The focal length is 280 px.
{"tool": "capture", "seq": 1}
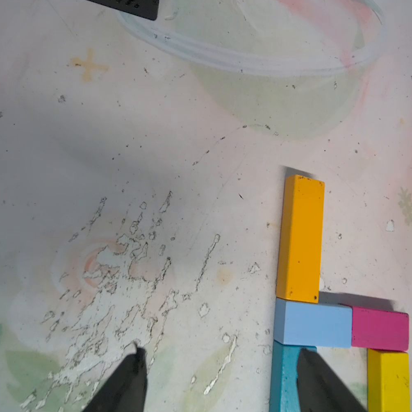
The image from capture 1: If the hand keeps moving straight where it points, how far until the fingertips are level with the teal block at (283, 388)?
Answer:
roughly 0.052 m
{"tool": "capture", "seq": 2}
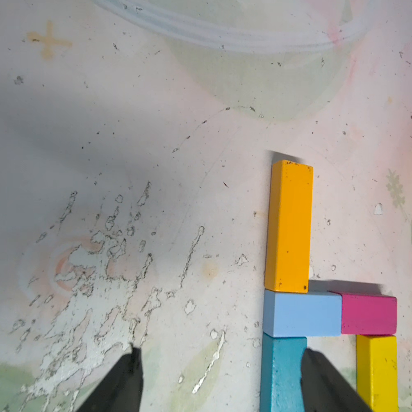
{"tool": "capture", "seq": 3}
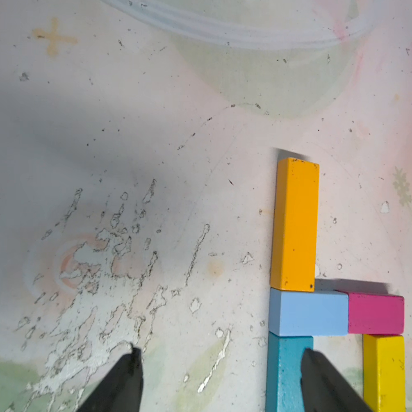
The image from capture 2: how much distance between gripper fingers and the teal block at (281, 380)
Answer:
roughly 0.124 m
